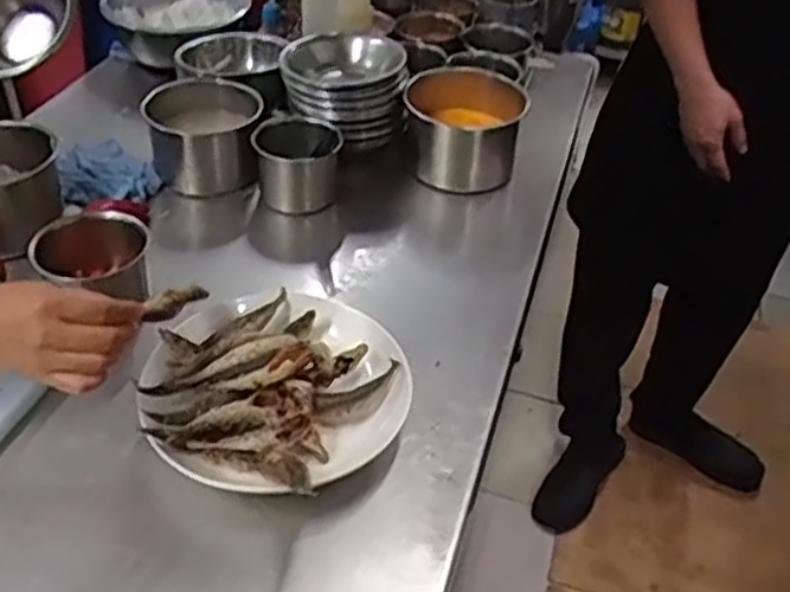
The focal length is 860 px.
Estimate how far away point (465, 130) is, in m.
1.173
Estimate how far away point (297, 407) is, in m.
0.798
